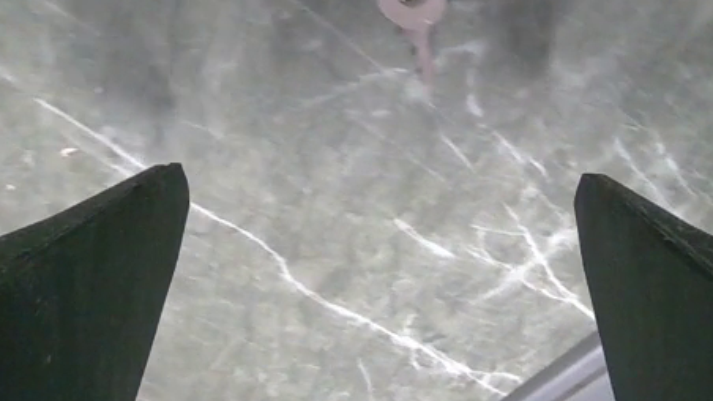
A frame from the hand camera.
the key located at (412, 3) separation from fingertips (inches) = 1.6
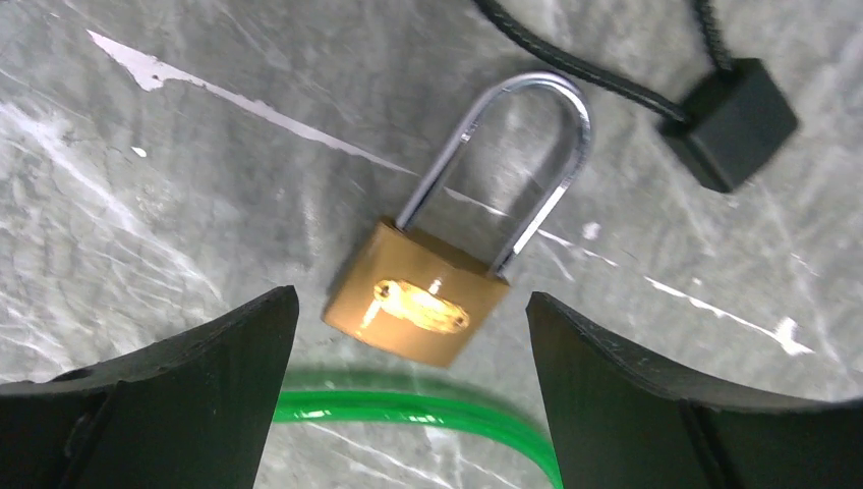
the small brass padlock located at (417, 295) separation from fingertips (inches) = 0.4
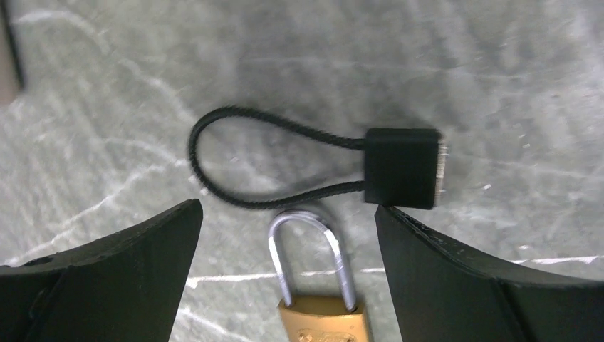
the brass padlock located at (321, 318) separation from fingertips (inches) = 3.3
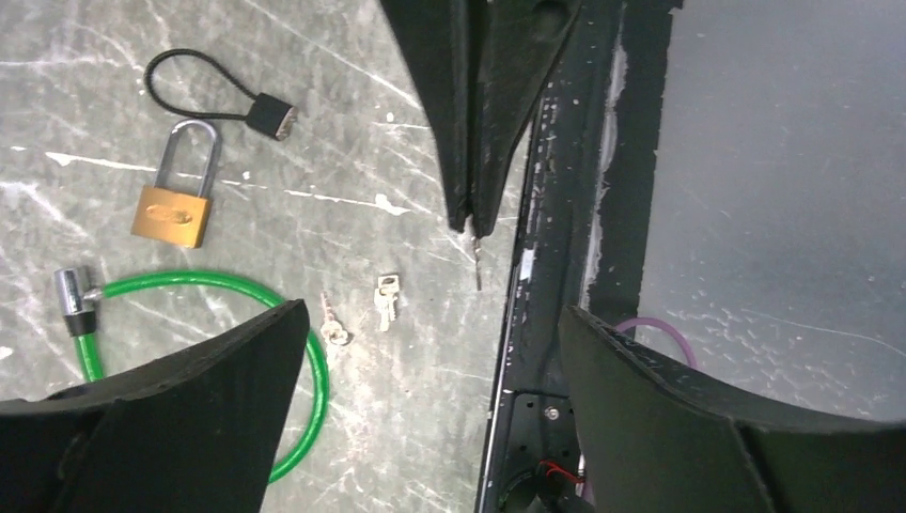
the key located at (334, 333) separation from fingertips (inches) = 11.6
